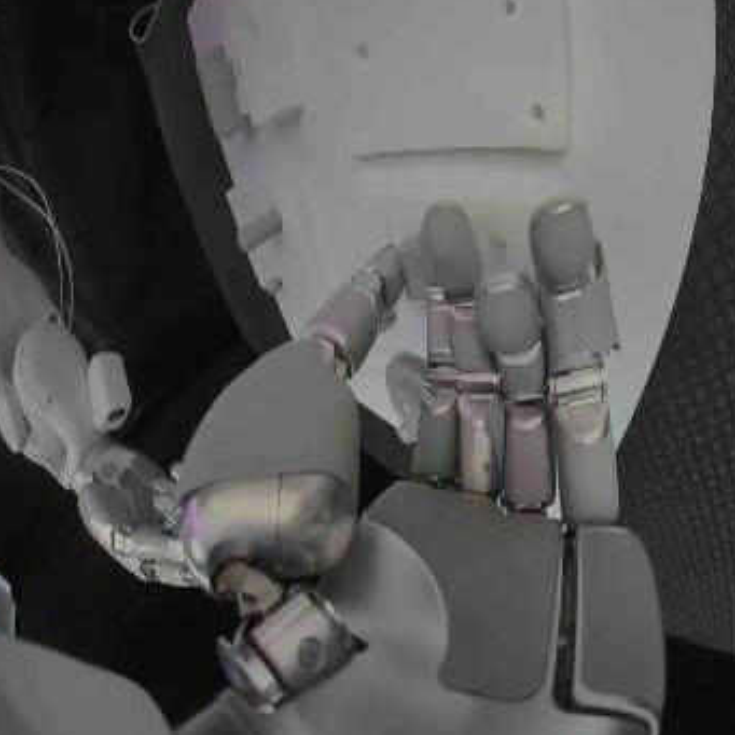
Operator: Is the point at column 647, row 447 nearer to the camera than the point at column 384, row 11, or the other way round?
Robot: point at column 384, row 11
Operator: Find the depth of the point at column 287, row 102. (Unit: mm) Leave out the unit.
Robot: 145
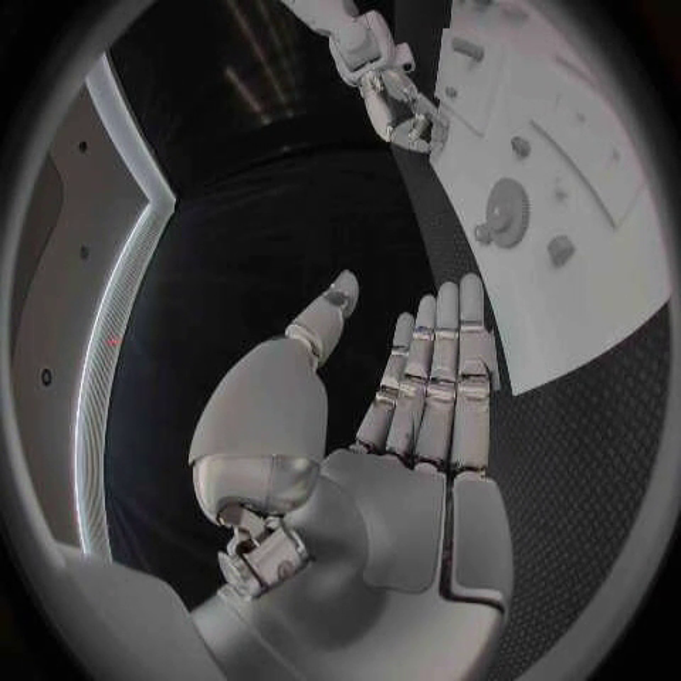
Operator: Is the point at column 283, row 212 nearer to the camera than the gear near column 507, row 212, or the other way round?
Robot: gear near column 507, row 212
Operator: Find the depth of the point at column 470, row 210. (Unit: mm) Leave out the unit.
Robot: 223
